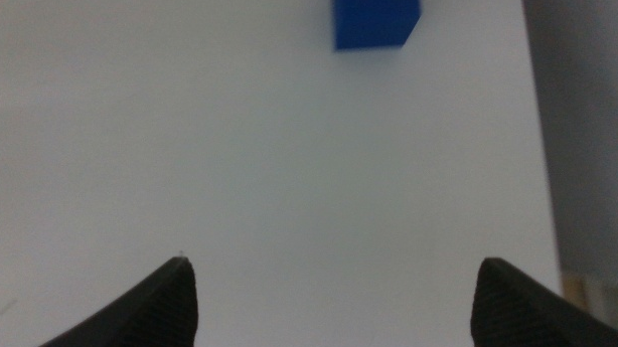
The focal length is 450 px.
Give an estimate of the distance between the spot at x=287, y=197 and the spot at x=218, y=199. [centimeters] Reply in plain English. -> Measured in 3D, the distance from the spot at x=287, y=197 to the spot at x=218, y=199 is 4.7 centimeters.
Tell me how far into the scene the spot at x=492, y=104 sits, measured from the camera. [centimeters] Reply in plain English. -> The spot at x=492, y=104 appears at a camera distance of 32.8 centimeters.
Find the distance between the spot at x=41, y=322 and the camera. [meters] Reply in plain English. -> From the lens, the spot at x=41, y=322 is about 0.307 meters away.
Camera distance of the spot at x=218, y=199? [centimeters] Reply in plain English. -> The depth of the spot at x=218, y=199 is 31.6 centimeters.
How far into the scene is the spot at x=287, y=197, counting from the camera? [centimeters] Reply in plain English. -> Relative to the camera, the spot at x=287, y=197 sits at a depth of 31.8 centimeters.
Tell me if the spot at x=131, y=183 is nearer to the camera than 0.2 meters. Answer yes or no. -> no
